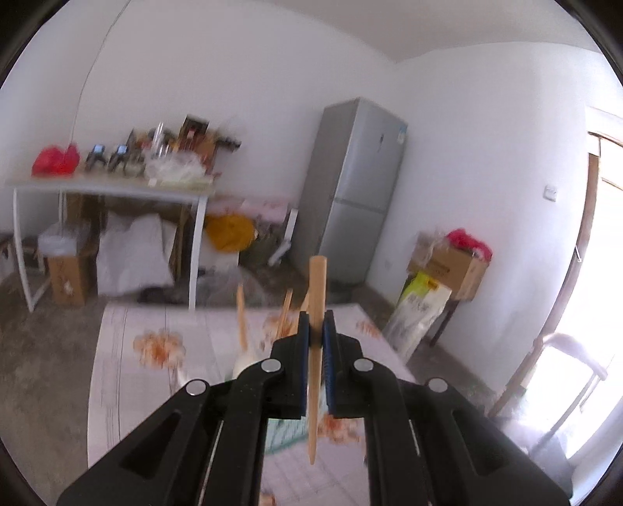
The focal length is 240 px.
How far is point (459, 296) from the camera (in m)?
1.240
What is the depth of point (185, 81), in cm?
142.5
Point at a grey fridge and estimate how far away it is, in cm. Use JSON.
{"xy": [360, 139], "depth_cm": 170.1}
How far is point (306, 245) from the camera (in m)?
2.124
